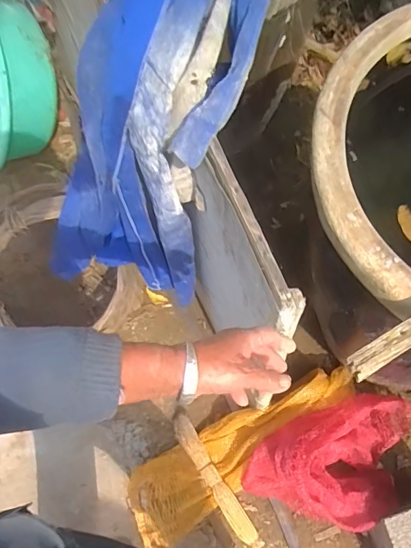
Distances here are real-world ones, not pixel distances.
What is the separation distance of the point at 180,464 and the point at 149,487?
94 mm

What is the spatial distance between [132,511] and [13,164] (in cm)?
119.3

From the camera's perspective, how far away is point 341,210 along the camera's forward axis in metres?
0.628

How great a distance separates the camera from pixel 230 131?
146.3 centimetres

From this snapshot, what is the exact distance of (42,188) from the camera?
4.463 feet

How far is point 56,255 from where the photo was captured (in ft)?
4.071

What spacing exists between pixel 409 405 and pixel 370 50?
2.735 feet

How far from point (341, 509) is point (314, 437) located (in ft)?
0.610

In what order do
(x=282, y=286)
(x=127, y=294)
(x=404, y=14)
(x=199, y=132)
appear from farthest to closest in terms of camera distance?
(x=127, y=294) > (x=404, y=14) > (x=199, y=132) > (x=282, y=286)

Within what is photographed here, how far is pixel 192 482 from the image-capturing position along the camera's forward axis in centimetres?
112.4

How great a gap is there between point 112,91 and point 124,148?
0.084m

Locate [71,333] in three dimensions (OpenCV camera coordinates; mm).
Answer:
(-104, 54, 394)

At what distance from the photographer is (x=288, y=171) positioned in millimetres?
1537

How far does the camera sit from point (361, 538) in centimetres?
103.7

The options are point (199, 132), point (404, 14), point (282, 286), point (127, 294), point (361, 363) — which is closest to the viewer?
point (361, 363)

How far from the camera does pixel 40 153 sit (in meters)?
1.707

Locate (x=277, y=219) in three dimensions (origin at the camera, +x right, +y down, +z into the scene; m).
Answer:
(0.267, -0.169, 1.616)

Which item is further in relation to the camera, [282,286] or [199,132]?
[199,132]

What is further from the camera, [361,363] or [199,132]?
[199,132]

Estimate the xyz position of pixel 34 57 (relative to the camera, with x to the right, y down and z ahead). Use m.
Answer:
(-0.442, -0.564, 1.469)

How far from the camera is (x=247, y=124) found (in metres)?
1.444

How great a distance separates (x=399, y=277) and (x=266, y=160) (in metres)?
1.013

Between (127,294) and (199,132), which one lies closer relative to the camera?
(199,132)
